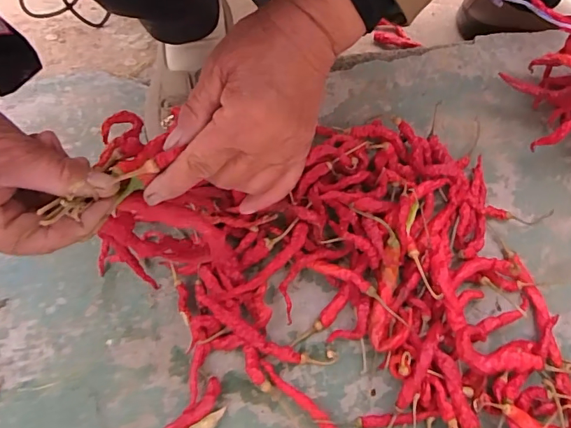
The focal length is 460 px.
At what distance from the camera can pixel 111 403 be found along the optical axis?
1.259 ft

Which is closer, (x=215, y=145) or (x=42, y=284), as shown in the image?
(x=215, y=145)

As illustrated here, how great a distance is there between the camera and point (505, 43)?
461mm

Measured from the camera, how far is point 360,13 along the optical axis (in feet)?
0.815

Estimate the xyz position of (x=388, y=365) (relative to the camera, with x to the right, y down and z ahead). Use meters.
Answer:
(0.082, 0.119, 0.373)

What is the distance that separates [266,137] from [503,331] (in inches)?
10.82

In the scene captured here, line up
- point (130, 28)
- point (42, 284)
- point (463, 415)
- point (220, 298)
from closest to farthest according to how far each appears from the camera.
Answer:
point (463, 415), point (220, 298), point (42, 284), point (130, 28)

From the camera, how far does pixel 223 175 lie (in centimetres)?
25.0

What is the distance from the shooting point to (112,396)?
15.16 inches

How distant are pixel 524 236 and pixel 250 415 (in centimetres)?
27.4

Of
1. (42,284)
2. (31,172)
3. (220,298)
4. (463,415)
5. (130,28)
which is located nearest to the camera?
(31,172)

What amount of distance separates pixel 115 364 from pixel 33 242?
193 mm

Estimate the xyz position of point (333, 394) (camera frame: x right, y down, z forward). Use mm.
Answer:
(39, 141, 375)

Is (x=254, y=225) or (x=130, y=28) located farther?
(x=130, y=28)

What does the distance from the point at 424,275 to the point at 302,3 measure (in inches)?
9.11

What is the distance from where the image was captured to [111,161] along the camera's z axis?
264 mm

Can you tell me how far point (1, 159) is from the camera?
223 mm

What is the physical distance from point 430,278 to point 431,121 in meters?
0.160

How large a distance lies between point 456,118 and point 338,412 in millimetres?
281

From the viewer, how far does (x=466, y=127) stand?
427 millimetres

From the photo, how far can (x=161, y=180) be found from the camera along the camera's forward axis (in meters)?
0.246

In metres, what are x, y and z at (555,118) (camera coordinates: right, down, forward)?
(0.260, -0.092, 0.423)
